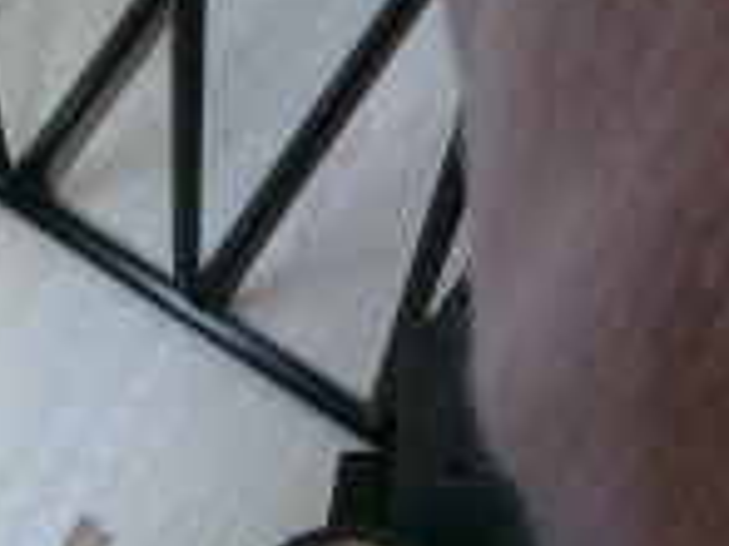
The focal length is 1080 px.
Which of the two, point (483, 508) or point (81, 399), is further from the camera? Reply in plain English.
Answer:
Point (81, 399) is the farther one.
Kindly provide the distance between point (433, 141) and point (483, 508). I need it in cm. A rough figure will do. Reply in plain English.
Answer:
Roughly 8 cm in a straight line.
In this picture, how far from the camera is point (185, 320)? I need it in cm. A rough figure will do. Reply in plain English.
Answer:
Looks like 16 cm.
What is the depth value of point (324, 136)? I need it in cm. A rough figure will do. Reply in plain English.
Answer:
The camera is 16 cm from point (324, 136).
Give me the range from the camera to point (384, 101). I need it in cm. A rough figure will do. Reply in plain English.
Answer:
About 16 cm.
